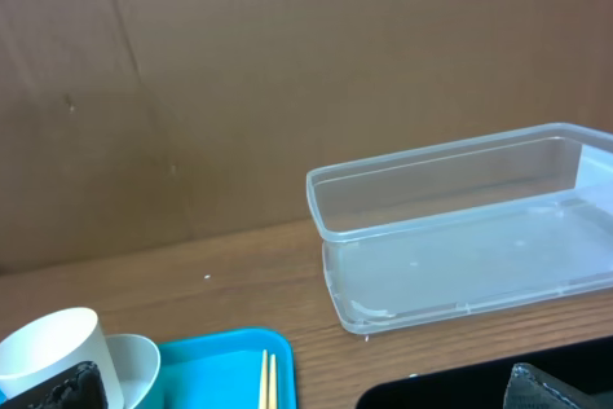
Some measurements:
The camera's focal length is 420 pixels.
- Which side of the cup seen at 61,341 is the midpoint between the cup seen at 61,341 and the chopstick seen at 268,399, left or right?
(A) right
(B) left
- A
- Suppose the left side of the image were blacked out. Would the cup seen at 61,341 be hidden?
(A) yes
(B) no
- A
